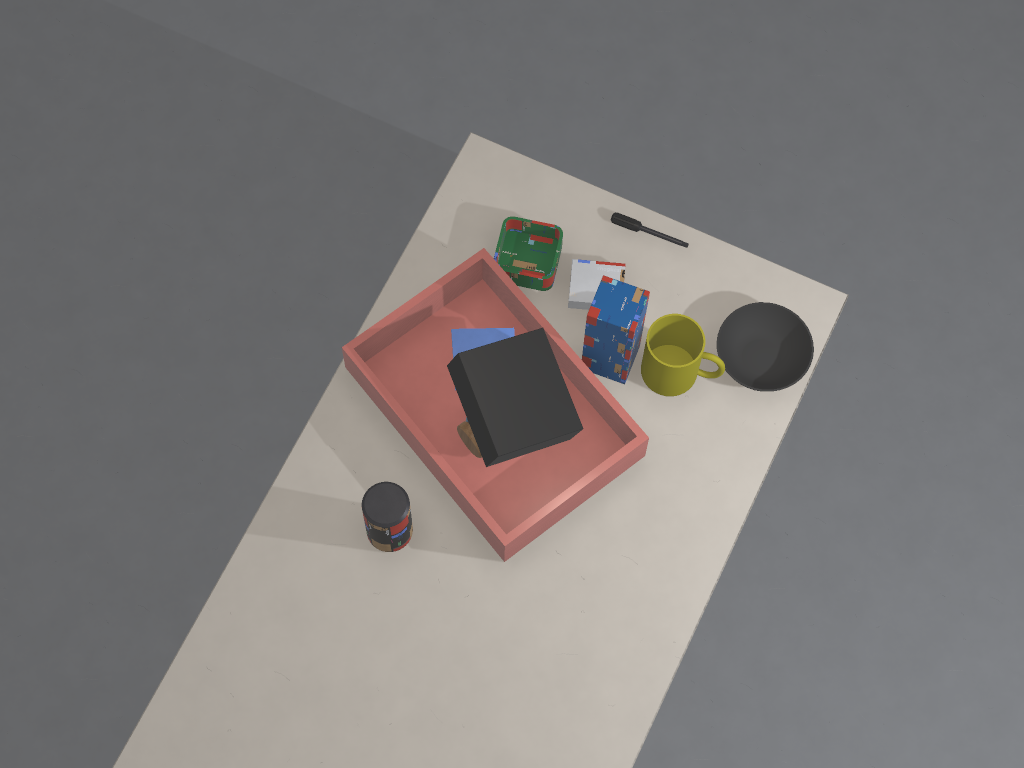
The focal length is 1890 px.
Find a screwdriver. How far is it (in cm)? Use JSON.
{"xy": [639, 226], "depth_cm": 286.5}
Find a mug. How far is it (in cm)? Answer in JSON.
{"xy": [675, 355], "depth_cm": 279.8}
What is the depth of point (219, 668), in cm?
261.5
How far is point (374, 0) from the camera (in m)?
3.842
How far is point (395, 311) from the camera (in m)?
2.742
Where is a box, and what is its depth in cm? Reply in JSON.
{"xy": [614, 329], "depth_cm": 262.2}
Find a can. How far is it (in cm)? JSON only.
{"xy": [387, 516], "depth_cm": 257.4}
